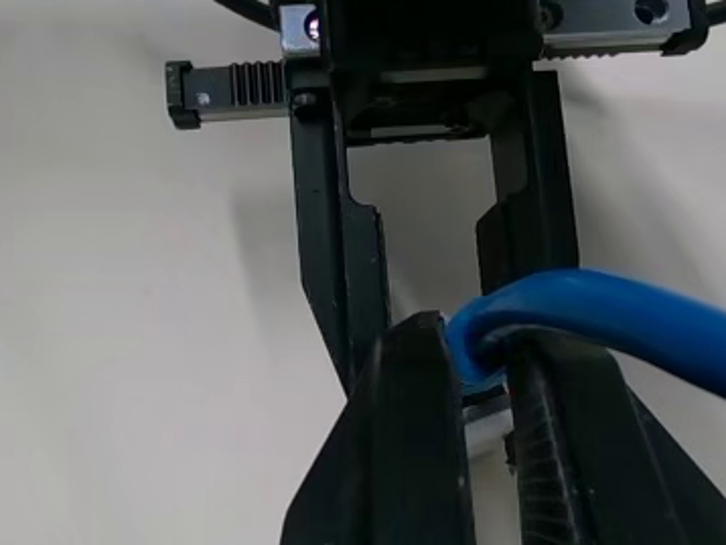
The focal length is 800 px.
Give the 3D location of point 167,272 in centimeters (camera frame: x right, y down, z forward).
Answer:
(-4.8, 0.0, 19.9)

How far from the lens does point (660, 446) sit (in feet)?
0.229

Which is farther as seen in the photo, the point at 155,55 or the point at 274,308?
the point at 155,55

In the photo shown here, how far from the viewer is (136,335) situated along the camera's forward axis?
18.9cm

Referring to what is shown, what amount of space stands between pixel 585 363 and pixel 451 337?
0.017m

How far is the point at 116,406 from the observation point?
0.178 m

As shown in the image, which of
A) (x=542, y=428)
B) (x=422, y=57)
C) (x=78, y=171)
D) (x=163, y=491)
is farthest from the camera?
(x=78, y=171)

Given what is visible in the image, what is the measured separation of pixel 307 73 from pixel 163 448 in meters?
0.085

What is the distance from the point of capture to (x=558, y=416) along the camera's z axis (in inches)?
2.82

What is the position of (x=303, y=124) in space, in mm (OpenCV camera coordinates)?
(-10, -26, 143)

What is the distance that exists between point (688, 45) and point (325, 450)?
11.6 cm

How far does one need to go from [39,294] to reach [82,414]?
3.6 cm

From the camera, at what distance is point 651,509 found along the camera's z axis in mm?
64

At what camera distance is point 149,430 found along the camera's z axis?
174 millimetres

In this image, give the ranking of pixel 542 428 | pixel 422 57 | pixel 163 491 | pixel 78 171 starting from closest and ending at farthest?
pixel 542 428, pixel 422 57, pixel 163 491, pixel 78 171

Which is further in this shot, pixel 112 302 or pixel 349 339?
pixel 112 302

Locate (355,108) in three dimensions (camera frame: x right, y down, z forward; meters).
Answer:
(-0.001, -0.030, 0.146)

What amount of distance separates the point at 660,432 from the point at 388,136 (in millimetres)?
106

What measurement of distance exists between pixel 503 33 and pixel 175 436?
106mm

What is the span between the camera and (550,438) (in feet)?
0.231

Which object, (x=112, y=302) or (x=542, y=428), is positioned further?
(x=112, y=302)

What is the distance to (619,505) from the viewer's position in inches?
2.50

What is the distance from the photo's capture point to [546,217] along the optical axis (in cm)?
14.3
